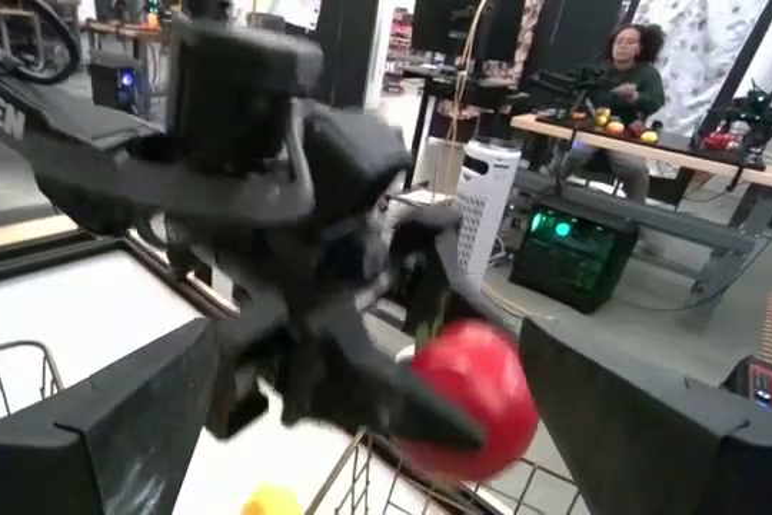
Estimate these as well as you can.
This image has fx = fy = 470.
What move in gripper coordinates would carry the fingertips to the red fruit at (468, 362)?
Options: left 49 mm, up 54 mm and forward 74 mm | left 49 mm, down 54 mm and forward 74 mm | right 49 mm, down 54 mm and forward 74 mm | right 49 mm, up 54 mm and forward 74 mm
right 49 mm, down 54 mm and forward 74 mm
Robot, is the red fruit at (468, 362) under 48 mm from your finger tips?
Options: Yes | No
No
